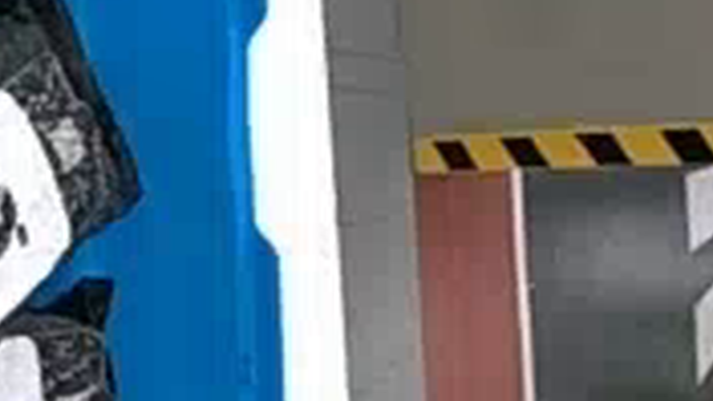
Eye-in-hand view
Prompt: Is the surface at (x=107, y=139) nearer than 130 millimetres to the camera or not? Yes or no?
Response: no

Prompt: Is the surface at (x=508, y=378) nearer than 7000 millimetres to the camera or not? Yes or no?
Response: yes

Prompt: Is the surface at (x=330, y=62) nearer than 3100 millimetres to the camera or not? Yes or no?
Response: yes

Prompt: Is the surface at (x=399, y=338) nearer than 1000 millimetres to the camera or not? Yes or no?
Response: no

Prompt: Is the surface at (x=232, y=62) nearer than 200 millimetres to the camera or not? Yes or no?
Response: no

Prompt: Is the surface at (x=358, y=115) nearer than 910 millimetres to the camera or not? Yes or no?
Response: no

